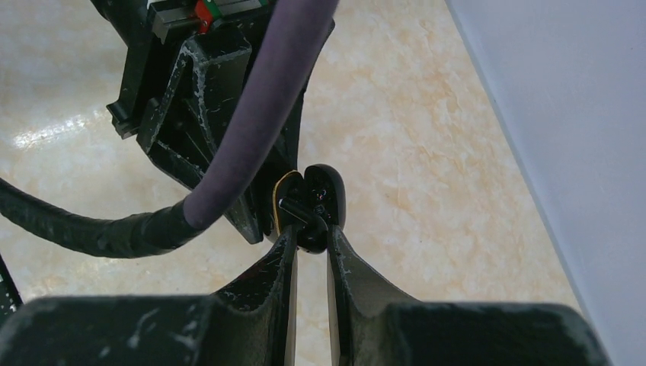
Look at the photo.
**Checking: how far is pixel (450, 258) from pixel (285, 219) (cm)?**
about 41.2 centimeters

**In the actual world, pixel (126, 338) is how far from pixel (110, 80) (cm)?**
about 44.9 centimeters

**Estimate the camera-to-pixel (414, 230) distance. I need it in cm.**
about 49.4 centimeters

